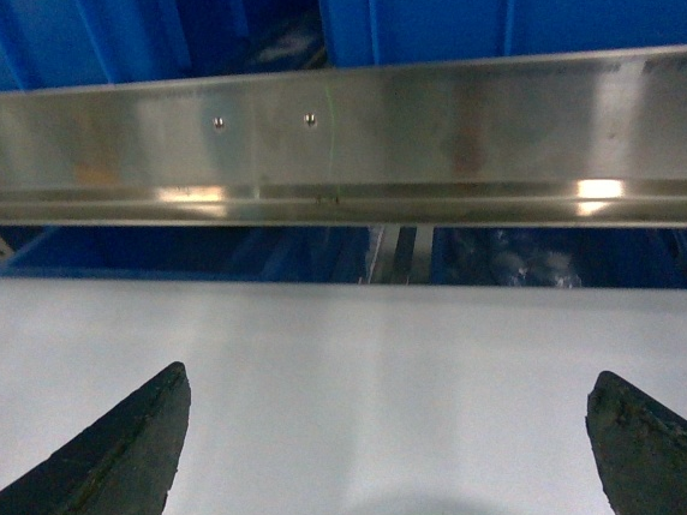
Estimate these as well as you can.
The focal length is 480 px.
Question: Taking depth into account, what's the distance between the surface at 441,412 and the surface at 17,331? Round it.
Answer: Approximately 14 inches

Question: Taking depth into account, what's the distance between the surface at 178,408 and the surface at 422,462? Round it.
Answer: Approximately 9 inches

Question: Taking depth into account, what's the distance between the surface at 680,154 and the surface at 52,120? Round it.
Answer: Approximately 15 inches

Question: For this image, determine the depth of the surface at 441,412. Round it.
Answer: Approximately 12 inches

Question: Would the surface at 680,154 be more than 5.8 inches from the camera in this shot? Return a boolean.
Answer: True

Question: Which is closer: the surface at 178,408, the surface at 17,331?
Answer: The surface at 178,408

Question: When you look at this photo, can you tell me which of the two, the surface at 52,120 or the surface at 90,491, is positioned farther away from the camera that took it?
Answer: The surface at 52,120

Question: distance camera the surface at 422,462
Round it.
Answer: Approximately 11 inches

